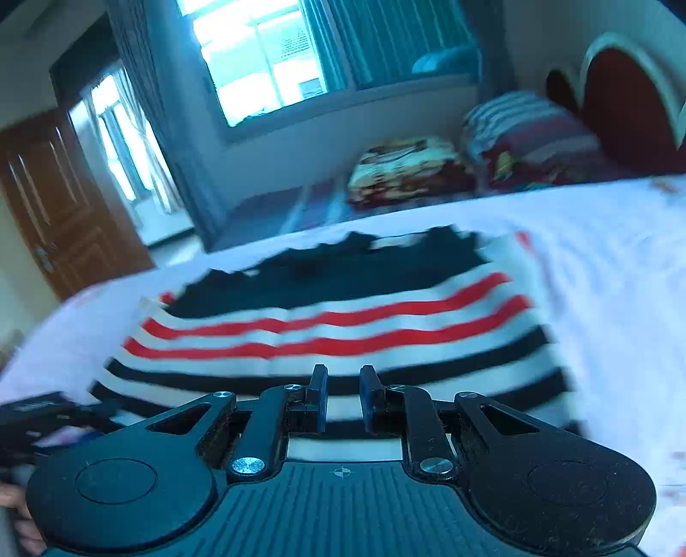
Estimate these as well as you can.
Tell me the distance from the viewpoint to the surface at (168, 389). roughly 254 mm
Which of the surface at (414, 311) and the folded patterned blanket @ (407, 167) is at the greater distance from the camera? the folded patterned blanket @ (407, 167)
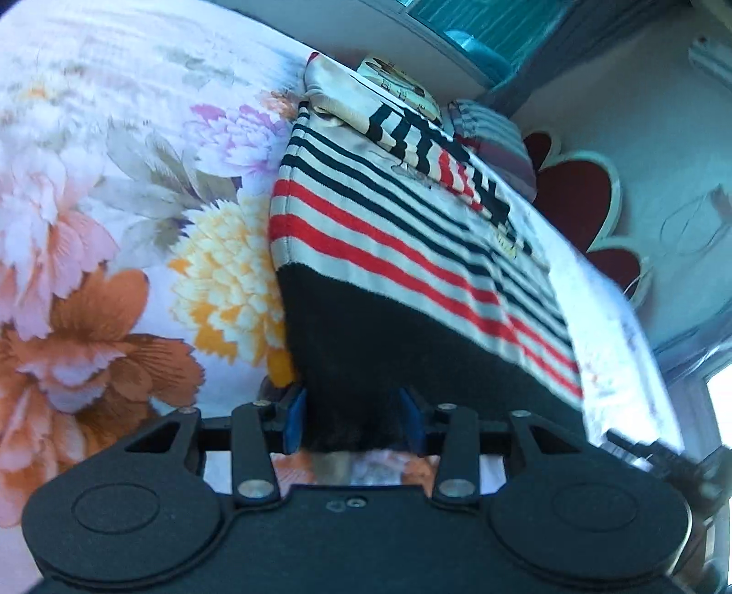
Tell me the distance from the viewpoint to the red flower-shaped headboard @ (577, 192). roughly 1480 mm
Which of the small knit sweater @ (394, 238) and the surface at (68, 343) is at the greater distance from the camera? the small knit sweater @ (394, 238)
